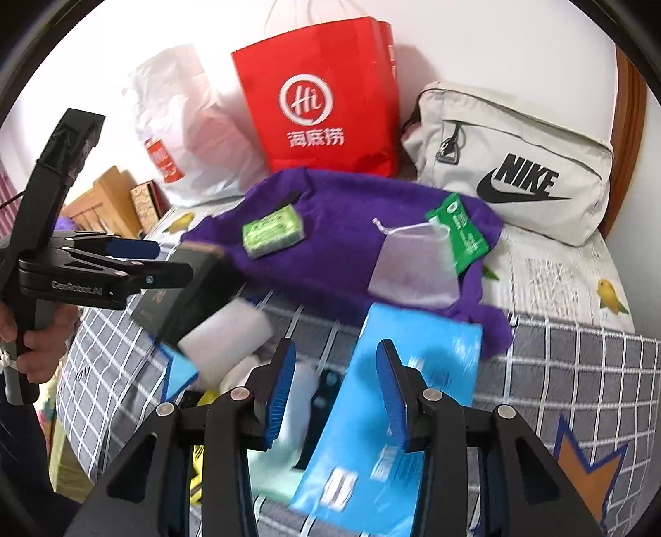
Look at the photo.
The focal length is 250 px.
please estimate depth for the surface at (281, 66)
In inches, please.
10.4 in.

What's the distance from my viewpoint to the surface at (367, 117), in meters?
I'd estimate 0.299 m.

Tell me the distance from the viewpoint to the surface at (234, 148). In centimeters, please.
That's 38.8 cm.

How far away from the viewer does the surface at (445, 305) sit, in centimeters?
Roughly 21.9 cm from the viewpoint.

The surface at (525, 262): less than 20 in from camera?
yes

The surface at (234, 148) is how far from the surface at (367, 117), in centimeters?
Close to 24.5 cm.

